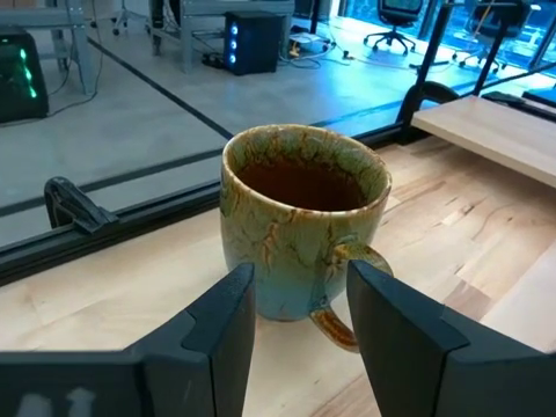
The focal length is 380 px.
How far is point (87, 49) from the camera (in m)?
2.551
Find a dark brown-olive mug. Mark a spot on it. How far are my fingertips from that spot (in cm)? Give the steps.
Where the fingertips would meet: pixel (300, 278), depth ≈ 11.0 cm
Dark brown-olive mug: pixel (299, 220), depth ≈ 18.3 cm
Forward = object depth - fingertip depth = 18.3 - 11.0 = 7.3 cm
Right of the fingertips ≈ 0.6 cm
Down from the fingertips ≈ -1.5 cm
Straight-line distance = sqrt(forward^2 + right^2 + down^2) = sqrt(7.3^2 + 0.6^2 + (-1.5)^2) = 7.5 cm
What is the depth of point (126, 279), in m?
0.277
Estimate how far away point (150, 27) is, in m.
3.366
